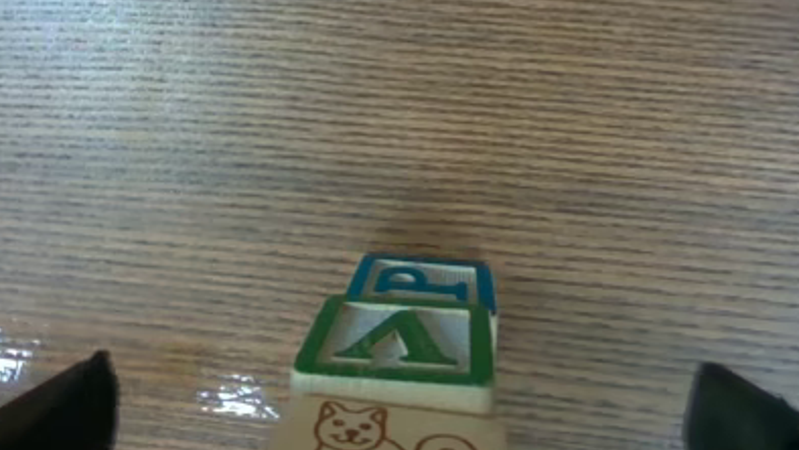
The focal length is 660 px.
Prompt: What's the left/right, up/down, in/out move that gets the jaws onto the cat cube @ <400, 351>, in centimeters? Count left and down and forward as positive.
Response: [0.0, -0.1, 0.9]

